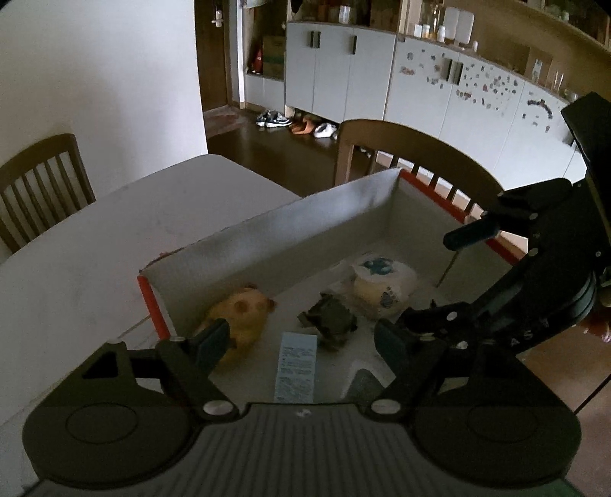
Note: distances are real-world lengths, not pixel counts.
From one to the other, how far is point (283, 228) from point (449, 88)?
1.697 meters

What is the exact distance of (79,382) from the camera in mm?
54

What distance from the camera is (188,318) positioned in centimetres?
23.5

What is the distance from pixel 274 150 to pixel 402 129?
5.648ft

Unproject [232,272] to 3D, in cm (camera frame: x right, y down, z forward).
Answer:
(-6.1, 1.6, 24.5)

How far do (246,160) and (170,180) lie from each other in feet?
5.601

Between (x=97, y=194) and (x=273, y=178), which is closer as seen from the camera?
(x=97, y=194)

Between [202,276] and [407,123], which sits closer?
[202,276]

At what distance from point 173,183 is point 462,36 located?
196.0 cm

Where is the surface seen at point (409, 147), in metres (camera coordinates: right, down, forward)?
(0.250, -0.250, 0.601)

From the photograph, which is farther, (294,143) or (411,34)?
(294,143)

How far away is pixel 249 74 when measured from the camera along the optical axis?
96.38 inches

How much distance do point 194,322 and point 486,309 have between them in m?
0.230

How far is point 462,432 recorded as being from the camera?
0.139 ft

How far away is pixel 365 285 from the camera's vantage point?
0.857 feet

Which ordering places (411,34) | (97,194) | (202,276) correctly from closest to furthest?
(202,276)
(97,194)
(411,34)

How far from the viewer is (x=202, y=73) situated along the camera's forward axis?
2364mm

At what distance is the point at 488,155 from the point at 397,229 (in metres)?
1.535

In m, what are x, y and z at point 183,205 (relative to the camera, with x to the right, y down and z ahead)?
(-0.184, -0.077, 0.412)

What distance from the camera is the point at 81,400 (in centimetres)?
4.6

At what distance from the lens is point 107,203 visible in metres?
0.414

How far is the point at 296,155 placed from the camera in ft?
6.939

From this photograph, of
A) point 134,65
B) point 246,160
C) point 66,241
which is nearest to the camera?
point 66,241
